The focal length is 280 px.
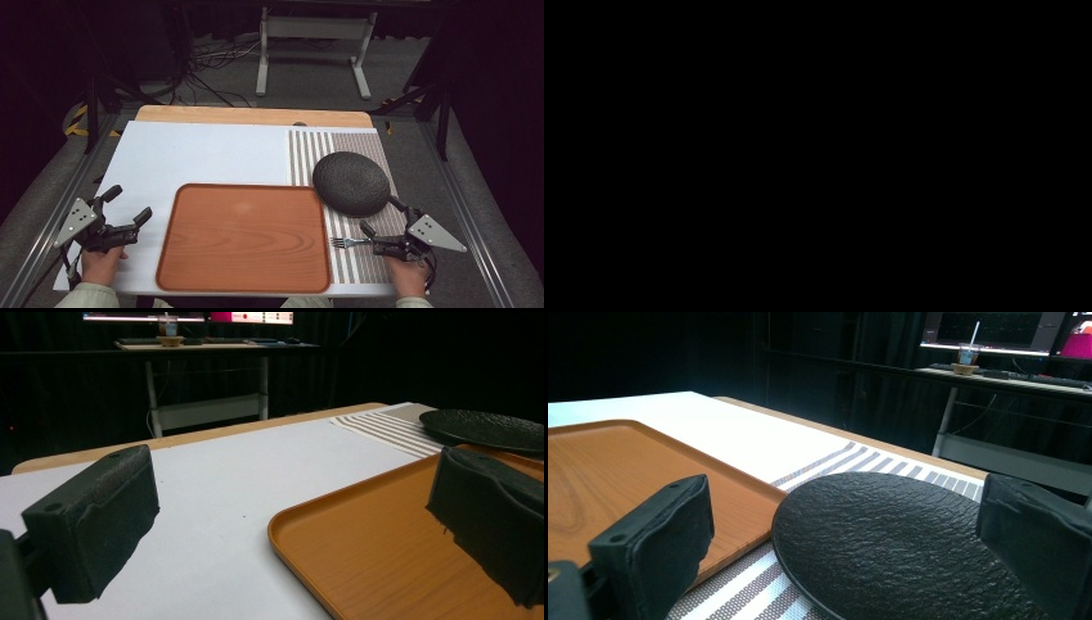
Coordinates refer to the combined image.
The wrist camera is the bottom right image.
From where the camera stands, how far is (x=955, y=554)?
0.223 meters

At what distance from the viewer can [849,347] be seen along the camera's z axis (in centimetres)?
191.9

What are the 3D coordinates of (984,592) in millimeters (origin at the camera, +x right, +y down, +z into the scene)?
(112, 86, 187)

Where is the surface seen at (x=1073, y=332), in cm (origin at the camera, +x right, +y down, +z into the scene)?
(122.4, -64.0, 134.1)

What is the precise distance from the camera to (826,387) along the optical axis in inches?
70.82

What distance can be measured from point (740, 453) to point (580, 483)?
0.178 metres

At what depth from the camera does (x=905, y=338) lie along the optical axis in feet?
6.171

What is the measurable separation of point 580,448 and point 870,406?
1.794 meters

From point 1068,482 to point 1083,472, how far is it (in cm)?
6.9

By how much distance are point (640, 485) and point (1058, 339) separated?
187.4 centimetres

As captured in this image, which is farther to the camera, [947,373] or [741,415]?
[947,373]

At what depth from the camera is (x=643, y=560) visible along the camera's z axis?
0.058 meters

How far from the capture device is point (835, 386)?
179.4cm

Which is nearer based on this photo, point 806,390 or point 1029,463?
point 1029,463

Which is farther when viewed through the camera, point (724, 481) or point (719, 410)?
point (719, 410)

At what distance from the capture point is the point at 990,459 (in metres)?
1.528

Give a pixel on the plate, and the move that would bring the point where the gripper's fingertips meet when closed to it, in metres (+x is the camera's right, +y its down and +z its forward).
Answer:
(882,548), offset (0.041, 0.060, 0.111)

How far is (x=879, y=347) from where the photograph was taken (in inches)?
75.81
